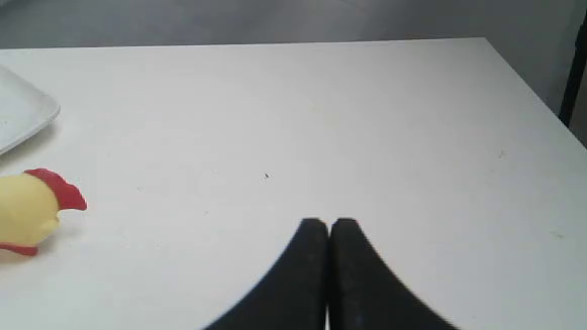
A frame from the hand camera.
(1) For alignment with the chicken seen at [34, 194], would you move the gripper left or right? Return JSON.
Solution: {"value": "left"}
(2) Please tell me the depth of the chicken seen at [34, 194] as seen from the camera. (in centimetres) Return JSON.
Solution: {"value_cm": 32.2}
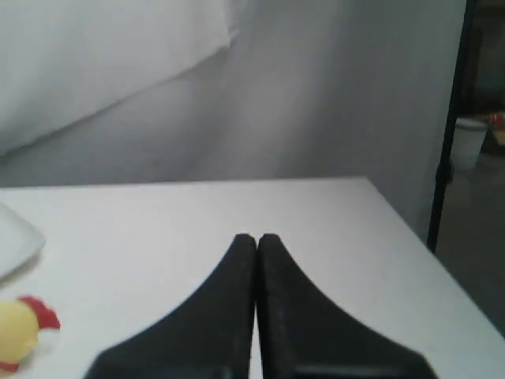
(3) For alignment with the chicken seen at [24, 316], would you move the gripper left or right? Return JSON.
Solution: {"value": "left"}
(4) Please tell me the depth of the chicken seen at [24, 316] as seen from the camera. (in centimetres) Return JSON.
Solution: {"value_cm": 32.8}
